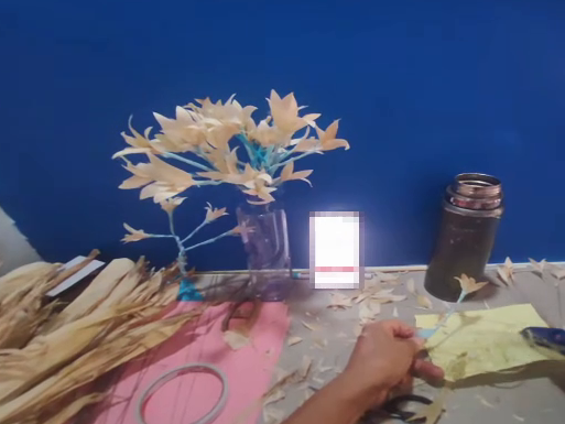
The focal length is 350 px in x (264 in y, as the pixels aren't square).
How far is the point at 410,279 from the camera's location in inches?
21.59

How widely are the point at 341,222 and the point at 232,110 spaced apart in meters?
0.27

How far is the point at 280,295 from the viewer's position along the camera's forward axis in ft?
1.80

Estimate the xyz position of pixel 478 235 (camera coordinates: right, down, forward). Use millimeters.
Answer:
(253, 42, 415)

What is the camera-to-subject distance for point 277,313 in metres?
0.51

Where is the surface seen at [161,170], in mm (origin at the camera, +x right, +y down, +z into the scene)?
(-97, -46, 313)

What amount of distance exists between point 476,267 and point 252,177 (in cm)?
35.3

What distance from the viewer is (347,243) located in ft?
1.79

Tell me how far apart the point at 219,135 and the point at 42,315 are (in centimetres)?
37.7

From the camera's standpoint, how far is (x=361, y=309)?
50.1 cm

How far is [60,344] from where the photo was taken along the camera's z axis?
420 millimetres

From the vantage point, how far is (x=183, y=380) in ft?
1.42

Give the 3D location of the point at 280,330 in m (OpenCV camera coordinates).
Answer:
(0.000, 0.211, 0.484)

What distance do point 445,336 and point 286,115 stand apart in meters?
0.41

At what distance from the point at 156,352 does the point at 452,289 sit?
40.4 cm

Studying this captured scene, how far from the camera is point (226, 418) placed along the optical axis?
1.251ft

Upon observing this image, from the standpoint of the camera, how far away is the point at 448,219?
421 millimetres
